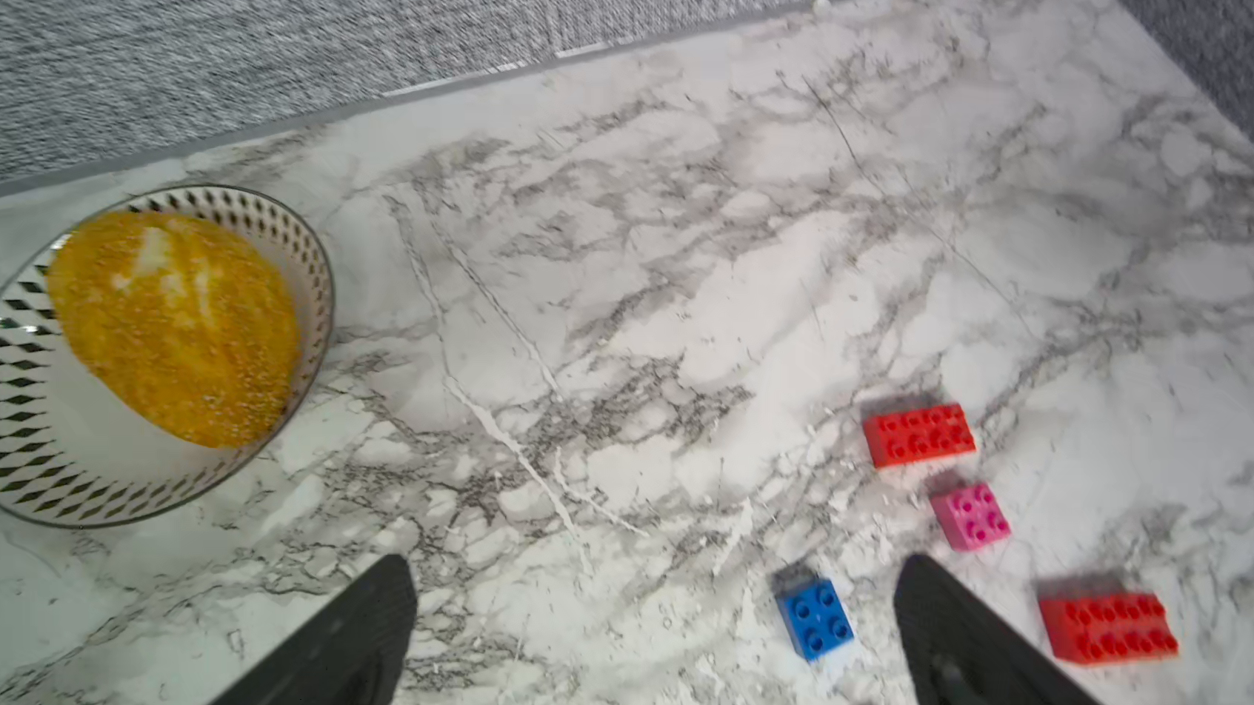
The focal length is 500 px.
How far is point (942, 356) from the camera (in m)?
0.365
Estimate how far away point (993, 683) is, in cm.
6.4
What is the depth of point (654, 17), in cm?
46.2
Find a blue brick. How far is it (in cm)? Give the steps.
Location: (817, 619)
Edge pixels: (789, 630), (841, 608)
Size in pixels = √((841 − 789)² + (630 − 608)²) = 56 px
Actual size ≈ 3.3 cm
Depth = focal length × actual size / size in pixels = 500 × 3.3 / 56 = 29.5 cm
